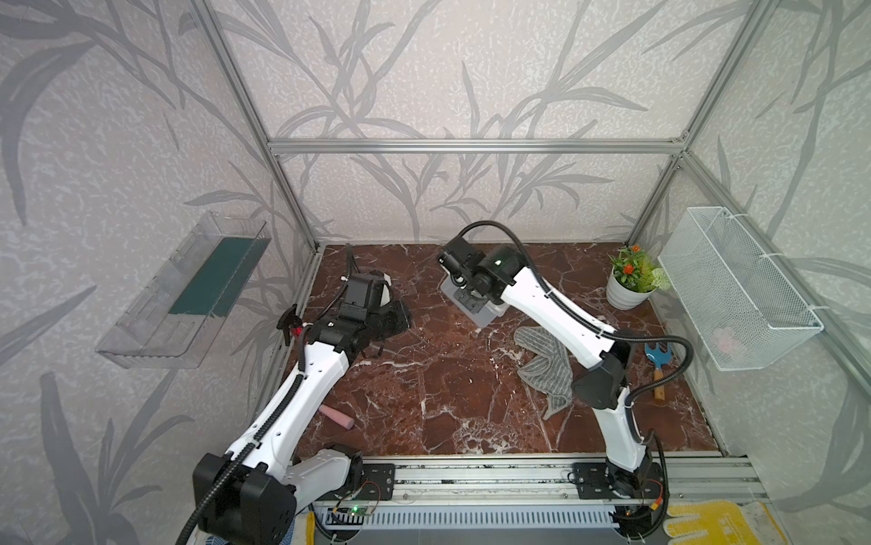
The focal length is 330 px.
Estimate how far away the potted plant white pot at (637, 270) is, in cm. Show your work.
Edges: (618, 249), (656, 290)
Actual span ~ 15.6 cm
Span in the image = sqrt((656 - 618)**2 + (290 - 249)**2) = 56 px
Depth = focal length * actual span / span in the image = 330 * 15.6 / 56 = 91.9 cm
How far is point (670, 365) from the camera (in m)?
0.931
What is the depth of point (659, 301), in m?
1.115
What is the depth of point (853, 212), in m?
0.577
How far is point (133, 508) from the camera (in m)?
0.586
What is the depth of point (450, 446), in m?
0.801
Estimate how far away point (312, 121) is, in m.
0.921
